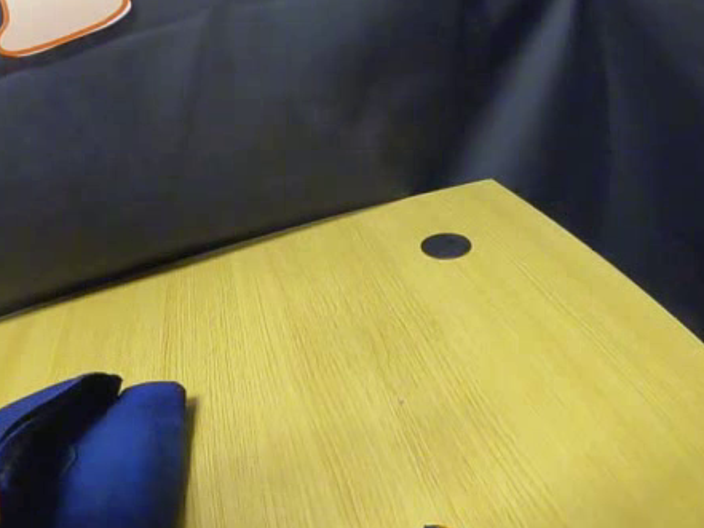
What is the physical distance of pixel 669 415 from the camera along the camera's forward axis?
32.7 cm

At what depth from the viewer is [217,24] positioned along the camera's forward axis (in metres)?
0.507

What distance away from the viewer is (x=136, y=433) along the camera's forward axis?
33.9 cm

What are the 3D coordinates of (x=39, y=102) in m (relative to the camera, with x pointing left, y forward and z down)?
(0.338, 0.477, -0.221)

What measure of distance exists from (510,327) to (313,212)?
12.90 inches

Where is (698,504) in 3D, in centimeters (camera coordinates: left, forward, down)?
(-24.4, 25.2, 16.8)

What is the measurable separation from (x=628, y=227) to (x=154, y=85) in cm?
80.5

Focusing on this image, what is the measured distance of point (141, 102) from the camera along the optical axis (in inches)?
20.60

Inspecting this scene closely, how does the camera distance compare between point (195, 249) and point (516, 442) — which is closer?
point (516, 442)

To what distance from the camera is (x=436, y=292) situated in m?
0.509

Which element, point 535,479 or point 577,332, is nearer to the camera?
point 535,479

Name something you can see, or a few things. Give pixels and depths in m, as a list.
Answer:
- black cloth wall [382, 93]: 0.617 m

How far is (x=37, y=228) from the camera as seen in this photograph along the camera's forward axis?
0.554 m

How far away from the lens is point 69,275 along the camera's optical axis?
0.601 metres

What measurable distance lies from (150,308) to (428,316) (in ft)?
1.035

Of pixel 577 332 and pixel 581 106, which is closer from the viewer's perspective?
pixel 577 332

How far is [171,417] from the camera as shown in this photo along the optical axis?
373 millimetres

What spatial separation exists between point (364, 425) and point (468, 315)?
16.5 centimetres
